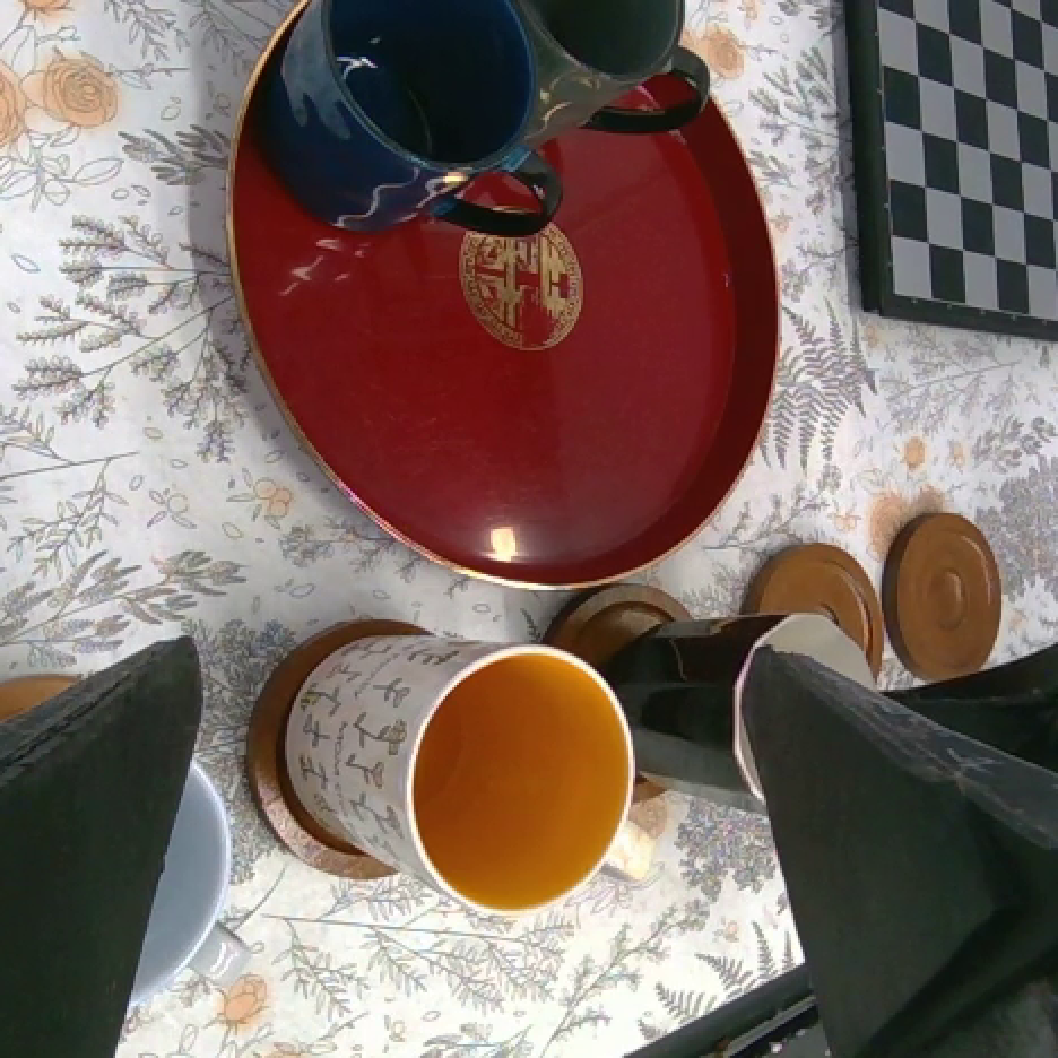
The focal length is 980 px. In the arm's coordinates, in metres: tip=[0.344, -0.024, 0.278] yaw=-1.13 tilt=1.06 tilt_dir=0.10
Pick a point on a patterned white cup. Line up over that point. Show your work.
Patterned white cup: at (460, 762)
Spot straight below the gripper: (138, 658)
Offset right in the image ≈ 0.120 m
Offset up in the image ≈ -0.043 m
Image right, in the arm's axes = (cos(yaw), sin(yaw)) = (cos(-1.13), sin(-1.13)) = (0.427, -0.904)
Image up, in the arm's axes = (-sin(yaw), cos(yaw)) = (0.904, 0.427)
Move = offset right · image right + offset up · image up = 0.120 · (0.427, -0.904) + (-0.043) · (0.904, 0.427) = (0.012, -0.127) m
Goal = tip + move = (0.344, -0.024) + (0.012, -0.127) = (0.356, -0.151) m
Length of the move = √(0.012² + (-0.127)²) = 0.128 m
Lined up to begin with (within 0.02 m)? 0.128 ≥ 0.02, so no
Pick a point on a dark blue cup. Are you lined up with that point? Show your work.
Dark blue cup: at (401, 102)
Spot straight below the gripper: (138, 658)
Offset right in the image ≈ 0.101 m
Offset up in the image ≈ 0.247 m
Image right, in the arm's axes = (cos(yaw), sin(yaw)) = (cos(-1.13), sin(-1.13)) = (0.427, -0.904)
Image up, in the arm's axes = (-sin(yaw), cos(yaw)) = (0.904, 0.427)
Move = offset right · image right + offset up · image up = 0.101 · (0.427, -0.904) + 0.247 · (0.904, 0.427) = (0.266, 0.014) m
Goal = tip + move = (0.344, -0.024) + (0.266, 0.014) = (0.610, -0.010) m
Length of the move = √(0.266² + 0.014²) = 0.266 m
Lined up (within 0.02 m)? 0.266 ≥ 0.02, so no
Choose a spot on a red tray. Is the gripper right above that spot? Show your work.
Red tray: at (521, 383)
Spot straight below the gripper: (138, 658)
Offset right in the image ≈ 0.171 m
Offset up in the image ≈ 0.130 m
Image right, in the arm's axes = (cos(yaw), sin(yaw)) = (cos(-1.13), sin(-1.13)) = (0.427, -0.904)
Image up, in the arm's axes = (-sin(yaw), cos(yaw)) = (0.904, 0.427)
Move = offset right · image right + offset up · image up = 0.171 · (0.427, -0.904) + 0.130 · (0.904, 0.427) = (0.191, -0.099) m
Goal = tip + move = (0.344, -0.024) + (0.191, -0.099) = (0.535, -0.123) m
Length of the move = √(0.191² + (-0.099)²) = 0.215 m
Lined up (within 0.02 m)? 0.215 ≥ 0.02, so no
